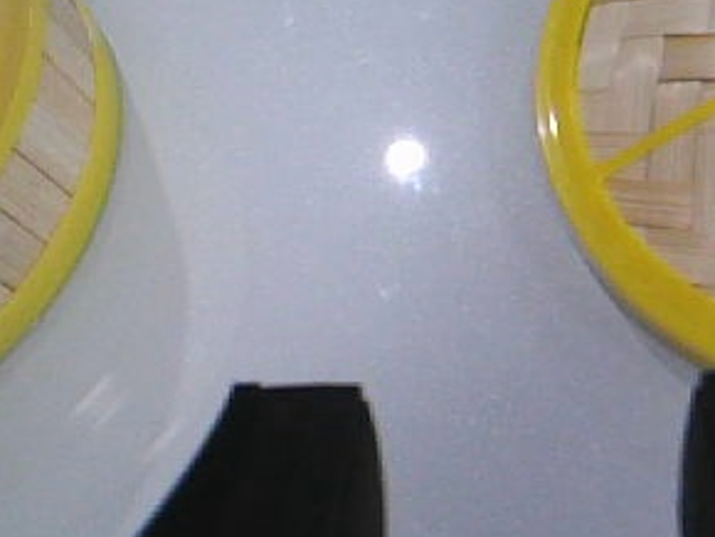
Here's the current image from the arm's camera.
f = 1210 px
(1) Does the point at (237, 503) fall at a range of less than 0.13m from the camera? Return JSON.
Solution: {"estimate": true}
(2) Say which is nearer to the lens: the point at (531, 87) or the point at (669, 523). Return JSON.
Solution: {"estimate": "point at (669, 523)"}
(3) Camera-wise, the point at (11, 484) or the point at (627, 267), which is closer? Return JSON.
Solution: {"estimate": "point at (627, 267)"}
(4) please estimate depth for the point at (674, 151)
[m] Return JSON.
Solution: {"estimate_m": 0.354}
(5) What's the depth of the point at (585, 316) in this frame (m)? Return JSON.
Solution: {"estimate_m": 0.372}
(6) Estimate the distance that separates the point at (674, 151) and the point at (11, 484). [m] Return JSON.
Solution: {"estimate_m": 0.231}
